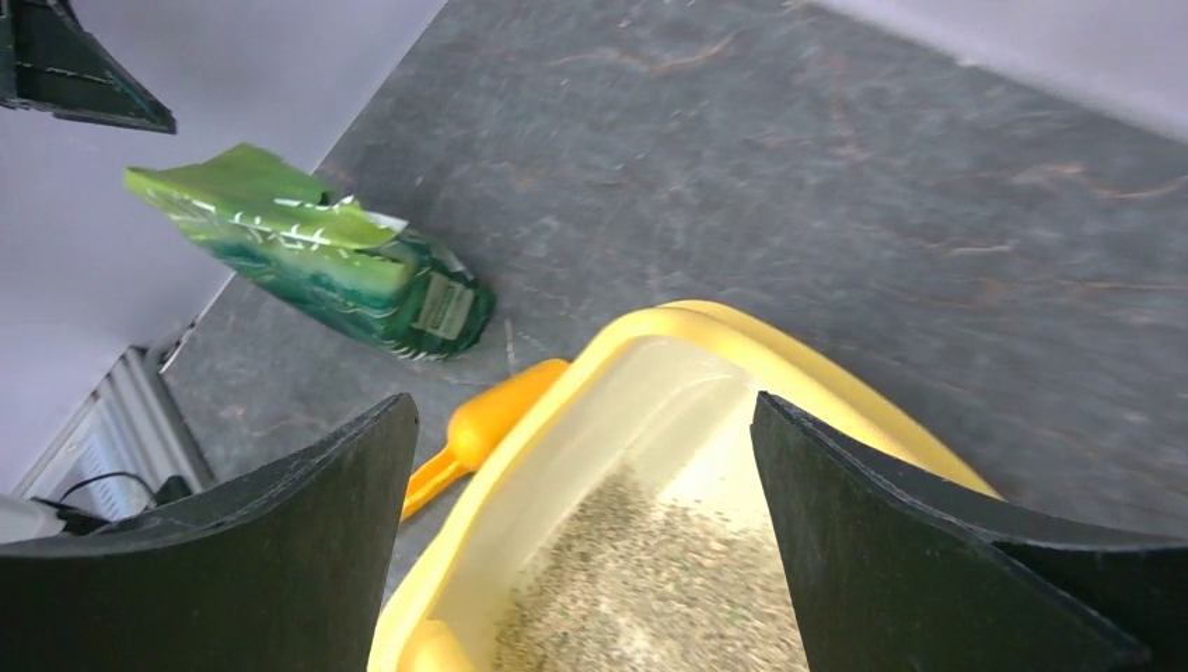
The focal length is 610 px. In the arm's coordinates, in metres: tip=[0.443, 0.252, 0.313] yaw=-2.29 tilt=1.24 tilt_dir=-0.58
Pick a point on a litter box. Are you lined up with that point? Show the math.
Litter box: at (645, 409)
Spot straight below the gripper: (753, 494)
Gap right in the image ≈ -0.074 m
Gap up in the image ≈ 0.066 m
Image right, in the arm's axes = (cos(yaw), sin(yaw)) = (cos(-2.29), sin(-2.29)) = (-0.659, -0.752)
Image up, in the arm's axes = (-sin(yaw), cos(yaw)) = (0.752, -0.659)
Move = gap right × image right + gap up × image up = -0.074 × (-0.659, -0.752) + 0.066 × (0.752, -0.659) = (0.098, 0.012) m
New position = tip + move = (0.443, 0.252) + (0.098, 0.012) = (0.541, 0.264) m
Length of the move = √(0.098² + 0.012²) = 0.099 m
Lined up (within 0.02 m)? 0.099 ≥ 0.02, so no
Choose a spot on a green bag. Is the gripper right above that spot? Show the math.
Green bag: at (339, 259)
Spot straight below the gripper: (753, 494)
Gap right in the image ≈ -0.234 m
Gap up in the image ≈ 0.151 m
Image right, in the arm's axes = (cos(yaw), sin(yaw)) = (cos(-2.29), sin(-2.29)) = (-0.659, -0.752)
Image up, in the arm's axes = (-sin(yaw), cos(yaw)) = (0.752, -0.659)
Move = gap right × image right + gap up × image up = -0.234 × (-0.659, -0.752) + 0.151 × (0.752, -0.659) = (0.268, 0.076) m
New position = tip + move = (0.443, 0.252) + (0.268, 0.076) = (0.711, 0.328) m
Length of the move = √(0.268² + 0.076²) = 0.279 m
Lined up (within 0.02 m)? 0.279 ≥ 0.02, so no
